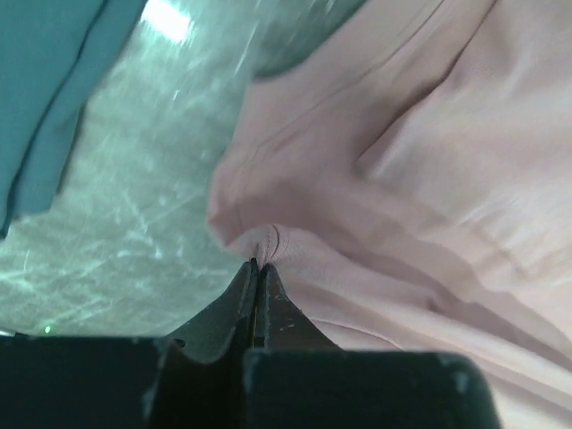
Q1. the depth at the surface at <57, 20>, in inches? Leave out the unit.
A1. 5

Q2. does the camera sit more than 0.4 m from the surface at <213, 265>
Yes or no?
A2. No

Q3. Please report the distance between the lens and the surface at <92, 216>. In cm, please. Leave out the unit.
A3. 20

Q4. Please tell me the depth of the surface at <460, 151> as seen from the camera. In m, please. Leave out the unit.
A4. 0.18

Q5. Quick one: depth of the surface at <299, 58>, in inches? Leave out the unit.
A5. 6

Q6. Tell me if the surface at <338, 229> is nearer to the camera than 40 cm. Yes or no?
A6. Yes

